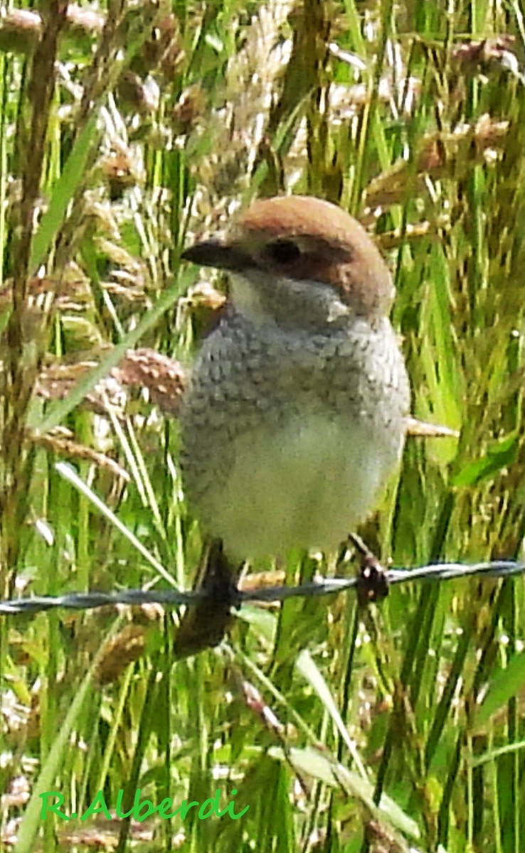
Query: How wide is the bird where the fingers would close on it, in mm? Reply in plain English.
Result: Side to side, the width of the bird is about 46 millimeters.
